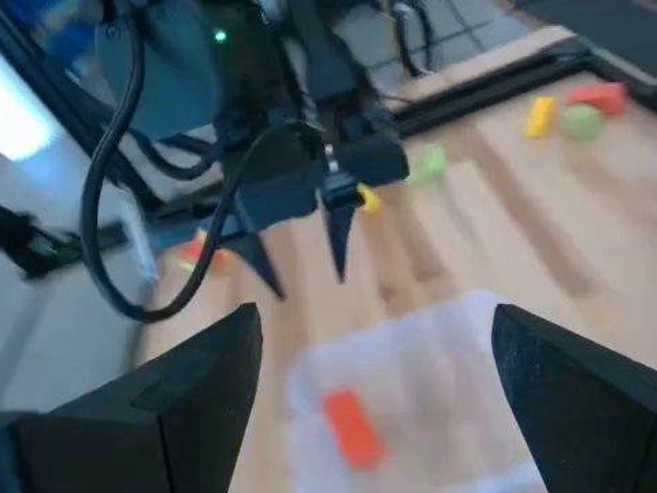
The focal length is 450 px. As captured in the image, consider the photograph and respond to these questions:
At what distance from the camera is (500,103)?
69.4 cm

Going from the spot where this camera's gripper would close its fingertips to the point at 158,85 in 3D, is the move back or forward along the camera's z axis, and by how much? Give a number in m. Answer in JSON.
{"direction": "forward", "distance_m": 0.115}

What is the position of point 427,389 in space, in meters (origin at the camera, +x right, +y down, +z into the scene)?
(0.094, 0.135, 0.413)

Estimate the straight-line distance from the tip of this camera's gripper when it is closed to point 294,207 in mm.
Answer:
173

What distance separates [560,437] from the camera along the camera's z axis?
7.8 cm

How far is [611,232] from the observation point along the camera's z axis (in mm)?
460

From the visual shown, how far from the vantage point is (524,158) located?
587 mm

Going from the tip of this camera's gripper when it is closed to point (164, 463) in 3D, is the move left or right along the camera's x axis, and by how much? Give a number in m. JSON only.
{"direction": "left", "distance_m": 0.036}

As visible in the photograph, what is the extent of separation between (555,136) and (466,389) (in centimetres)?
38.8

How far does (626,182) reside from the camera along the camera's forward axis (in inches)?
19.64

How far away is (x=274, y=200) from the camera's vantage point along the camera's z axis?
270mm

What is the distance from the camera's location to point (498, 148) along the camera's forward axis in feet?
2.029

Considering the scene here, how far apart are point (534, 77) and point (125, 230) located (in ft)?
2.392

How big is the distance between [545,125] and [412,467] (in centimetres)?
48.5

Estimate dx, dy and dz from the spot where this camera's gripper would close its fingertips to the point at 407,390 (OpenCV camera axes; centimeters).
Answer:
(6.2, 11.8, 31.0)

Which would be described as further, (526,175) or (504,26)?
(504,26)

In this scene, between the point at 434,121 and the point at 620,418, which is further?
the point at 434,121

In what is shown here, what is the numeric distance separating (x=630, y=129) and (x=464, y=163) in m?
0.208

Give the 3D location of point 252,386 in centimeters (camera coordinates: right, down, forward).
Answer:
(-1.7, 3.1, 9.7)

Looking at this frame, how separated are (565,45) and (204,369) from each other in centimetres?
83.2

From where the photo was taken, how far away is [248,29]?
253 mm

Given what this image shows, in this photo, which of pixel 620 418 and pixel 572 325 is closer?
pixel 620 418

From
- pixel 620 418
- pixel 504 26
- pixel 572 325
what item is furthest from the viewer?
pixel 504 26

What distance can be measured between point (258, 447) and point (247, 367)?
38.5 centimetres

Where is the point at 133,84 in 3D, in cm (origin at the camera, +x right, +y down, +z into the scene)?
(-9.3, -7.8, 21.4)

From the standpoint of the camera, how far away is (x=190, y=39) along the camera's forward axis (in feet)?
0.688

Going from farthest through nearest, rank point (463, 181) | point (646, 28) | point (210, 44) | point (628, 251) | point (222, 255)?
point (646, 28) → point (222, 255) → point (463, 181) → point (628, 251) → point (210, 44)
